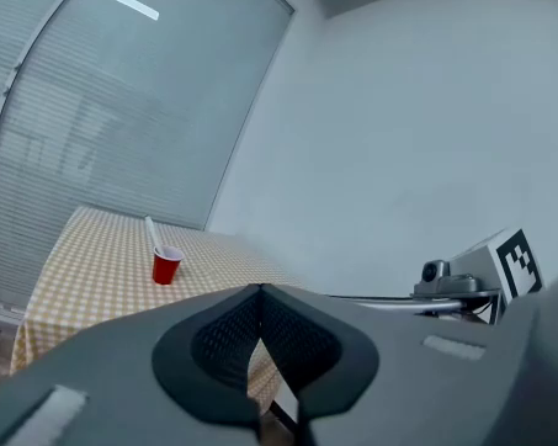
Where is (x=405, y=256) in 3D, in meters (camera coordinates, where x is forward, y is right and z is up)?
(0.584, 0.432, -0.123)

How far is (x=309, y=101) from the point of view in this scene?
0.870 m

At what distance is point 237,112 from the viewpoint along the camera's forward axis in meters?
0.870

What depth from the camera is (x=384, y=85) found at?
2.126ft

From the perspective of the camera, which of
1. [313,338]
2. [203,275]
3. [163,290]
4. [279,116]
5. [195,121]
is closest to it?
[313,338]

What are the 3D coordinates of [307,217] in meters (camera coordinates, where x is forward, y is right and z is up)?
(0.822, 0.126, 0.023)

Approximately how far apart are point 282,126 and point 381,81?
0.556 meters

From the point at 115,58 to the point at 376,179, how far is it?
1161 millimetres

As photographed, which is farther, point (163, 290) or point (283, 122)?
point (283, 122)

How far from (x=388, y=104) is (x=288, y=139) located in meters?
0.515

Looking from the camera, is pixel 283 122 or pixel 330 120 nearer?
pixel 330 120

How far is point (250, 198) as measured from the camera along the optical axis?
109.2 cm

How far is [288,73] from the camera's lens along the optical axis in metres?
0.967

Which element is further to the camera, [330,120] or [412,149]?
[330,120]

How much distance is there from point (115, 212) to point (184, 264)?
0.453 m

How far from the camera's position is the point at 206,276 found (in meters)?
0.512

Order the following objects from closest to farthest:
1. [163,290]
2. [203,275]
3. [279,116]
1. [163,290]
2. [203,275]
3. [279,116]

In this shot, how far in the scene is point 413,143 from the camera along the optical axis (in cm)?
58.8

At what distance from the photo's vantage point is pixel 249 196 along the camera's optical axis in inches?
42.50

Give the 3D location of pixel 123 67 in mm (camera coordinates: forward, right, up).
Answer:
(435, -617, 619)

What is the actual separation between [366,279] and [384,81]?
0.841 metres

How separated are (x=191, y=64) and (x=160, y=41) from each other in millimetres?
182

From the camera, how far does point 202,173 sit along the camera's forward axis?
85.6 centimetres
